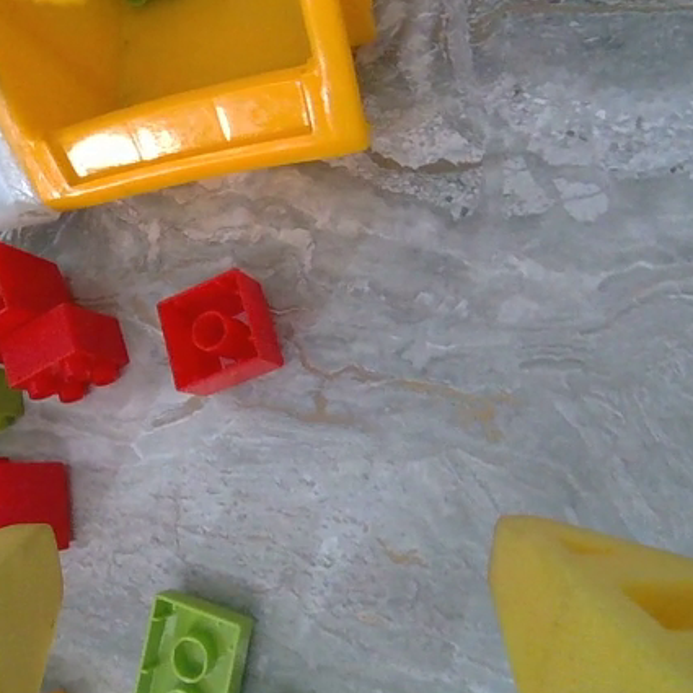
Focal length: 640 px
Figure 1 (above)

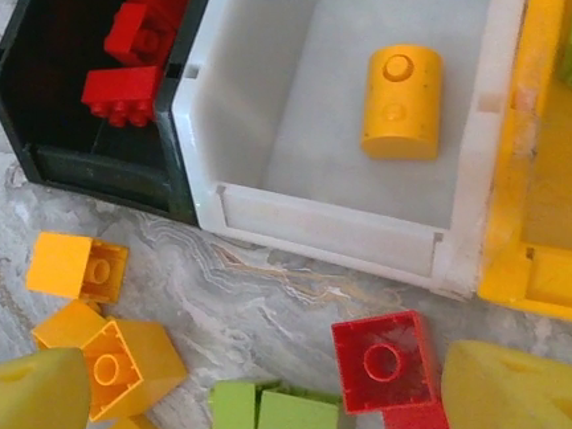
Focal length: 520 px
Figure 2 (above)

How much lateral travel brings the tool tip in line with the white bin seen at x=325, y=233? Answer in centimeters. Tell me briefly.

Should be 2.6 centimeters right.

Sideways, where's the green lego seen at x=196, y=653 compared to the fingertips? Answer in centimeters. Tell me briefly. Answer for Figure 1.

About 2.3 centimeters left, I think.

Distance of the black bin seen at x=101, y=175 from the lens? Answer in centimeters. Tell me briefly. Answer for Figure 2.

Estimated at 26.4 centimeters.

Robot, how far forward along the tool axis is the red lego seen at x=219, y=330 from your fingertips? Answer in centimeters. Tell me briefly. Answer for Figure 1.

11.9 centimeters from the fingertips.

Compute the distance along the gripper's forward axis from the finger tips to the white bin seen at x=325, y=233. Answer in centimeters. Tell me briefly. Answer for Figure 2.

Roughly 10.9 centimeters ahead of the tips.

